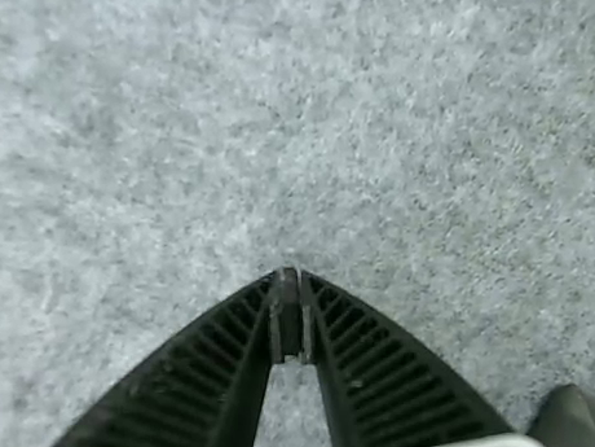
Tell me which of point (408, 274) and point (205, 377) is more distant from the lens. Point (408, 274)
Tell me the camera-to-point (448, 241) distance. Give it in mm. 133 mm
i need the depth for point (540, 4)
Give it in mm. 124 mm
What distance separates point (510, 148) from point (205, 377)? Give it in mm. 82 mm
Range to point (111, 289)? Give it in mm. 126 mm
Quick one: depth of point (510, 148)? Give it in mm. 130 mm
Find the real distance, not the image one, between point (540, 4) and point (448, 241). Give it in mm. 56 mm
